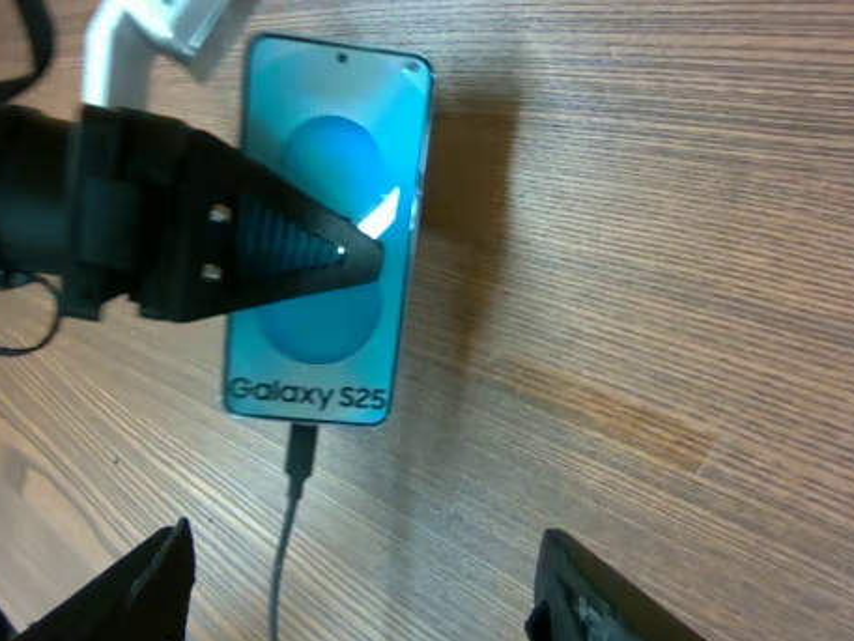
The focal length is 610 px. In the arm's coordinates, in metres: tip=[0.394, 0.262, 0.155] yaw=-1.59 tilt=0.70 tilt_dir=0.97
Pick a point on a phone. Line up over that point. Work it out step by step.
Phone: at (339, 99)
Going straight down, the gripper lands at: (614, 406)
Error right in the image ≈ -0.077 m
Error up in the image ≈ 0.109 m
Image right, in the arm's axes = (cos(yaw), sin(yaw)) = (cos(-1.59), sin(-1.59)) = (-0.019, -1.000)
Image up, in the arm's axes = (-sin(yaw), cos(yaw)) = (1.000, -0.019)
Move = error right × image right + error up × image up = -0.077 × (-0.019, -1.000) + 0.109 × (1.000, -0.019) = (0.110, 0.075) m
Target = tip + move = (0.394, 0.262) + (0.110, 0.075) = (0.504, 0.337) m
Length of the move = √(0.110² + 0.075²) = 0.133 m
Lined up already (within 0.02 m)? 0.133 ≥ 0.02, so no
